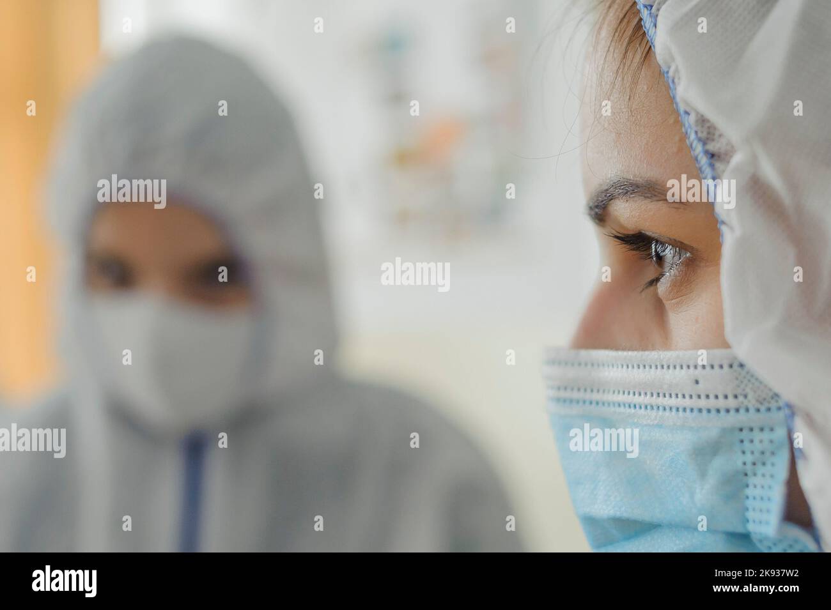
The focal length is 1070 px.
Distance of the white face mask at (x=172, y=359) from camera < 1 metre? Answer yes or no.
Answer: yes
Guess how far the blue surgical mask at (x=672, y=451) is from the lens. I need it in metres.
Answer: approximately 0.401 metres
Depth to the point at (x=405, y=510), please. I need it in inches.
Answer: approximately 31.8 inches
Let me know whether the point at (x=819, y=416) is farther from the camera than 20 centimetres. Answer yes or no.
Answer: yes
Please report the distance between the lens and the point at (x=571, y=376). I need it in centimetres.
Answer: approximately 43.3 centimetres
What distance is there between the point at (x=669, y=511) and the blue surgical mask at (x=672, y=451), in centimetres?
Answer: approximately 2.4 centimetres
